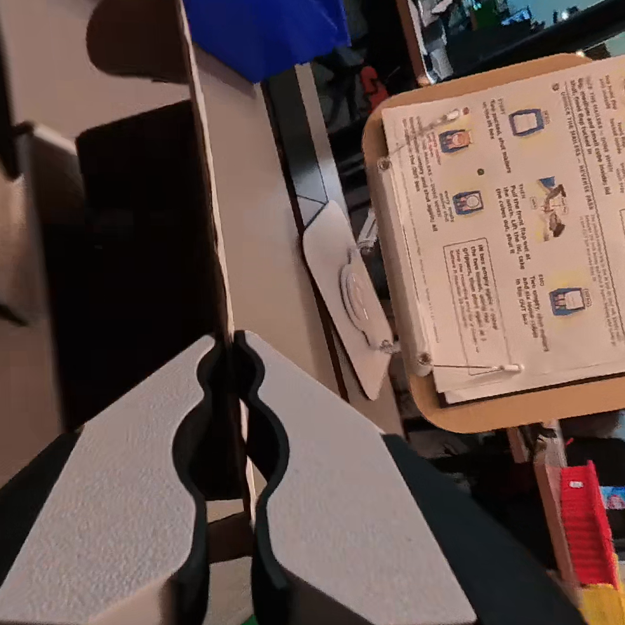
### Work out how far the instruction sheet at <610, 201> is from the camera's viewpoint.
About 549 millimeters.

### Which has the larger depth value, pixel <67, 558> or the open mailer box at <129, 248>?
The open mailer box at <129, 248>.

### Which sits in front relative to the camera, pixel <243, 112> or pixel <580, 557>?
Pixel <243, 112>.

### Estimate depth: pixel <495, 378>.
About 516 millimeters.

